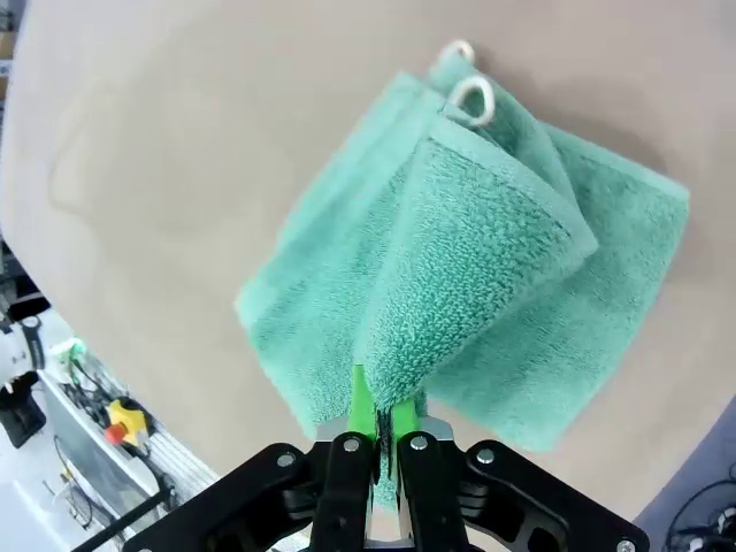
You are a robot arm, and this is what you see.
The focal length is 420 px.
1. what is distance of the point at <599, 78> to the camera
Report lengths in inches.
The depth is 7.6in.
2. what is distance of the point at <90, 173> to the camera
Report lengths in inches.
The depth is 16.9in.
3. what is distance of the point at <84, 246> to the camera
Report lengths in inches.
The depth is 18.4in.
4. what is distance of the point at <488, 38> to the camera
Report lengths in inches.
The depth is 8.4in.
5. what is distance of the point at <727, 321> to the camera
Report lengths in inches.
The depth is 7.3in.
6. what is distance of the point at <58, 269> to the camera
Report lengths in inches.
The depth is 20.9in.
